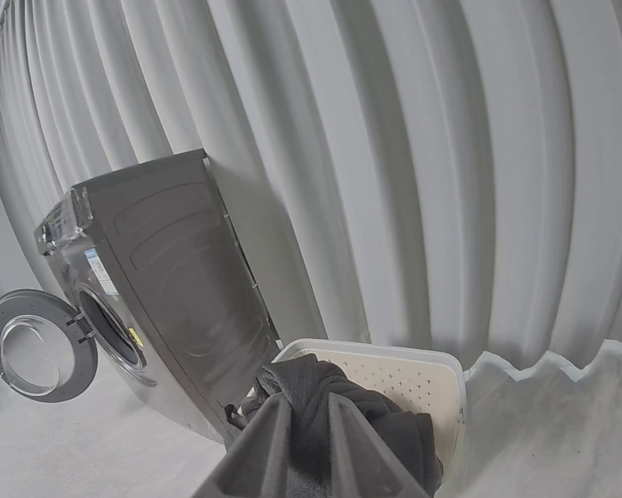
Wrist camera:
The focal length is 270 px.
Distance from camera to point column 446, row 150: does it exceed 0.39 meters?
Yes
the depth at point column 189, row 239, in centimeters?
About 66.6 centimeters
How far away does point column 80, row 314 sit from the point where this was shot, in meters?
About 0.743 meters
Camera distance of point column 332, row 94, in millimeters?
About 571 millimeters
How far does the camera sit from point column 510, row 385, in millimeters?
About 635 millimeters
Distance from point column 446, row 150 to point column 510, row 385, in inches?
About 27.8 inches
